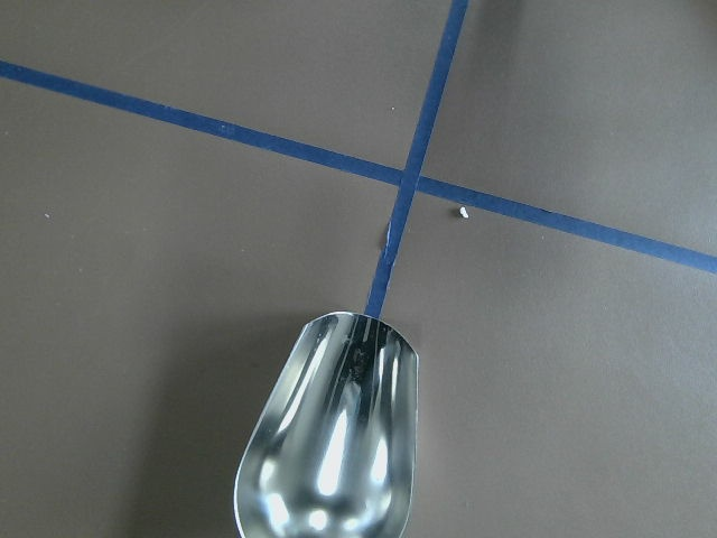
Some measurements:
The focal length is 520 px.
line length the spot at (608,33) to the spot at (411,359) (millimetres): 239
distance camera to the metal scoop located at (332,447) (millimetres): 295
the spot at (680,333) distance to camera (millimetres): 320
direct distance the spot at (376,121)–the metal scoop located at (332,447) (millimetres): 198
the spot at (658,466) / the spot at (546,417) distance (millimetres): 75
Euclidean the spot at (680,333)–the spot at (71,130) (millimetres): 402
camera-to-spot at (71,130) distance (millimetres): 327
